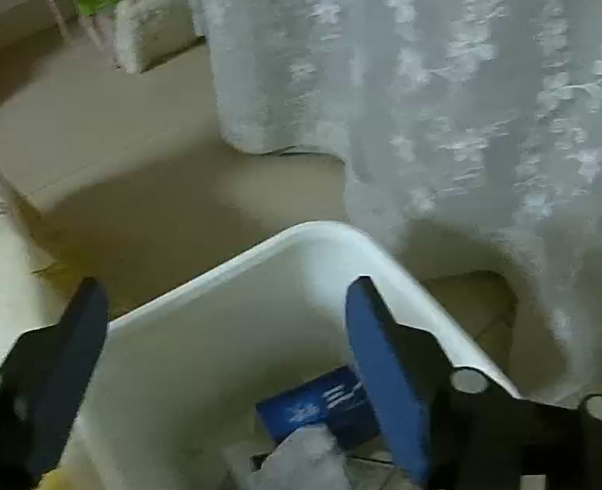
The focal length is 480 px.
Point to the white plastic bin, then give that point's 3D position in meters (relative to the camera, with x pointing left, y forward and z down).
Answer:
(230, 267), at (0.047, 0.327, 0.016)

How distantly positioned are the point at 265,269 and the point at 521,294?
1.162ft

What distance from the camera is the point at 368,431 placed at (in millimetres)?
408

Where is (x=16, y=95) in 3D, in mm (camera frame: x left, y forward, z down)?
(644, 916, -325)

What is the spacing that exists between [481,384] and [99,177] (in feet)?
2.55

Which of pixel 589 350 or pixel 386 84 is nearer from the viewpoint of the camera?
pixel 589 350

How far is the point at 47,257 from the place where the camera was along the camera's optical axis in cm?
35.9

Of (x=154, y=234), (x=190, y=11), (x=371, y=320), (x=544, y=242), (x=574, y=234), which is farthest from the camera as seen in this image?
(x=190, y=11)

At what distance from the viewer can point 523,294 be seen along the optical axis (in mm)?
534

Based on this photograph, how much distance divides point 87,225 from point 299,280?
46.1 cm

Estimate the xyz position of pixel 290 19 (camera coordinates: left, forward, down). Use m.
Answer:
(0.007, 0.538, -0.270)

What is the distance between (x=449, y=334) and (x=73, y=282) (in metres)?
0.29

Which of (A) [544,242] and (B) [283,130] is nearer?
(A) [544,242]

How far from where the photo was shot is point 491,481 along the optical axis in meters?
0.06

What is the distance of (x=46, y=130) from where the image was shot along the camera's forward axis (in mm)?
836

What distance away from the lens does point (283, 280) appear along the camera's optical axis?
0.37 metres

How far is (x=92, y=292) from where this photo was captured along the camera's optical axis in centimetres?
10.5

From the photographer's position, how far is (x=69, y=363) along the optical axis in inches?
3.43
